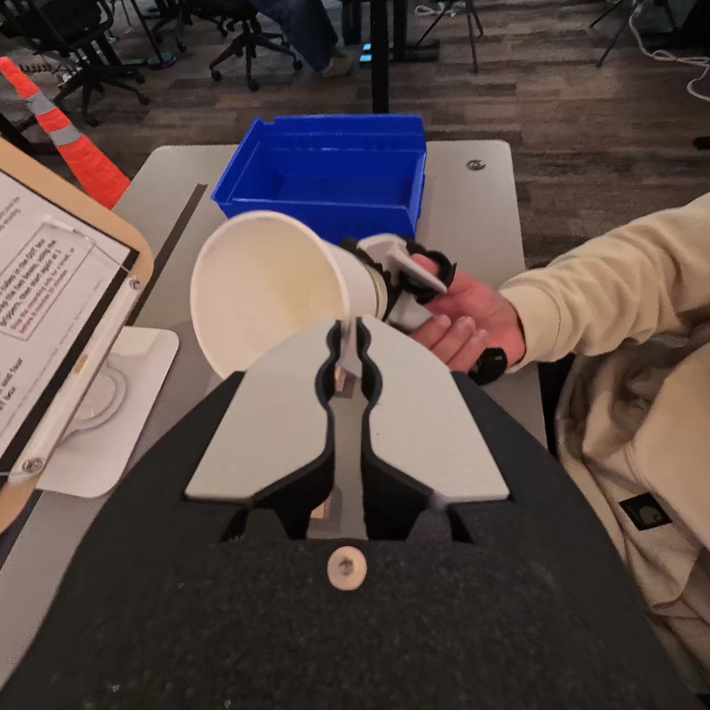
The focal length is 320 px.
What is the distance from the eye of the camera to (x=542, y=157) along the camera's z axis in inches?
65.27

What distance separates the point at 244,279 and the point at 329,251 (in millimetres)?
60

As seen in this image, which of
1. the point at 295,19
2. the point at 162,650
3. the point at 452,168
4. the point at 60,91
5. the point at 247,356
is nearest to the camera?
the point at 162,650

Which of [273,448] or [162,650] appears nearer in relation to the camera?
[162,650]

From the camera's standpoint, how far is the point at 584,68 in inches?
78.10

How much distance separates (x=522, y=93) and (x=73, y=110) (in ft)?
10.48

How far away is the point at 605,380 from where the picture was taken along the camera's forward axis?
17.90 inches

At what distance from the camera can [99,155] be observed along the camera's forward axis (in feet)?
4.74

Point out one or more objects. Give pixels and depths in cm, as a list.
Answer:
- grey table (471, 216): 52.5 cm
- orange cone (70, 136): 133.7 cm
- white stand (133, 374): 44.8 cm
- blue bin (325, 207): 42.7 cm
- white paper cup (267, 287): 17.5 cm
- framed instruction sheet (28, 312): 28.7 cm

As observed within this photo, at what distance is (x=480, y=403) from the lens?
85 mm

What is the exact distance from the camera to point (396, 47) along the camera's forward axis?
219.0 centimetres

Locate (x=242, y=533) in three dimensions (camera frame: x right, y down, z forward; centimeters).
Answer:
(-2.1, 3.3, 6.2)

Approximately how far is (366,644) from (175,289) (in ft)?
1.89

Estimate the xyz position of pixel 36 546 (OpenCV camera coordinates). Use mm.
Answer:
(-354, 212, 366)

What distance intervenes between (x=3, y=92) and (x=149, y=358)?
4160mm

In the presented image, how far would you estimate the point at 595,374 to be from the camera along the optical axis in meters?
0.47

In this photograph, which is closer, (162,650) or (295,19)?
(162,650)

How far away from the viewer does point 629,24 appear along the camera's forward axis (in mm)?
2146
